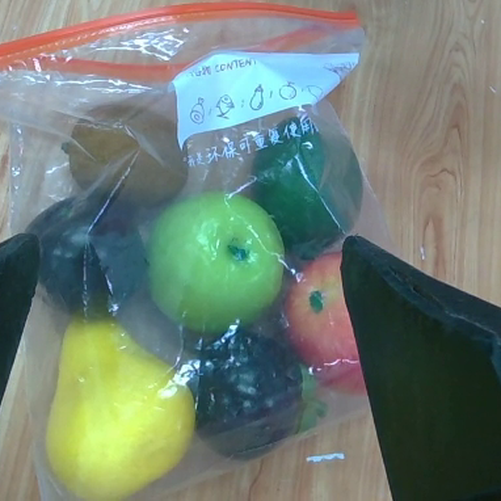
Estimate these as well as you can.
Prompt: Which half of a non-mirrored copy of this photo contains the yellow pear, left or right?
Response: left

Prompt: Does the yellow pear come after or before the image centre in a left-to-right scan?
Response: before

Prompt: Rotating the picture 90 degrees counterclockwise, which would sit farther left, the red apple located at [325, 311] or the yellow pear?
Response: the red apple

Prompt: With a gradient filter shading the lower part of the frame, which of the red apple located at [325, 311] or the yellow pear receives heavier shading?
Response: the yellow pear

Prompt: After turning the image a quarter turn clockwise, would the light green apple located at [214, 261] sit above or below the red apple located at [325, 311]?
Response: above

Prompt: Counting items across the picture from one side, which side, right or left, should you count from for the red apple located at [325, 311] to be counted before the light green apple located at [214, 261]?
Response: right

